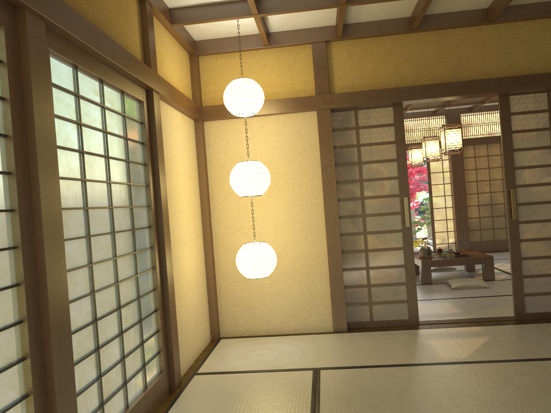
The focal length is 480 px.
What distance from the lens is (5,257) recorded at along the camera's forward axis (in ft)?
6.11

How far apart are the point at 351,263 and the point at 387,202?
28.5 inches

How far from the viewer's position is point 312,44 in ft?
15.6

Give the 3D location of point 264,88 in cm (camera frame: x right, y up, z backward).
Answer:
(-11, 119, -484)

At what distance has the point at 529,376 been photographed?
3278mm

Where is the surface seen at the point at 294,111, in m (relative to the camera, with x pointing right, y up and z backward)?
(0.19, 0.95, -4.75)

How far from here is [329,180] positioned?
4.74m

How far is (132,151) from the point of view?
10.6ft

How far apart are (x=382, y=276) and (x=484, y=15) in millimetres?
2712

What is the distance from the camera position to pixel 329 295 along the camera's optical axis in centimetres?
480

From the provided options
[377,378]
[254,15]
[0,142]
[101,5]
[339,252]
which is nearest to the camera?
[0,142]

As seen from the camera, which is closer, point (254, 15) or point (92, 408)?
point (92, 408)

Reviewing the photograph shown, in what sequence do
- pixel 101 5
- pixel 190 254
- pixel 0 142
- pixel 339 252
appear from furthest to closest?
pixel 339 252
pixel 190 254
pixel 101 5
pixel 0 142

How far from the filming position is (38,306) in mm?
1999

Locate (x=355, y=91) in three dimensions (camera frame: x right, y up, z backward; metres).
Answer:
(0.78, 1.13, -4.69)

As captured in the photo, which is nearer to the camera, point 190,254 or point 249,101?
point 249,101

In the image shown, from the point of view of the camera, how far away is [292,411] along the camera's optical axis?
3.01 metres

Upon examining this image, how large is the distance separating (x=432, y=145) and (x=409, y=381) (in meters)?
4.70

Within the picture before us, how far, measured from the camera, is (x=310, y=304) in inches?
190

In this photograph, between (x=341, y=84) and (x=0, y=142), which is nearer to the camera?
(x=0, y=142)

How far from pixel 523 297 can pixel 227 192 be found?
314 centimetres

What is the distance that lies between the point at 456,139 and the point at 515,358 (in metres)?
3.22

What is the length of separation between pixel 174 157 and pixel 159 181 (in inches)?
24.1
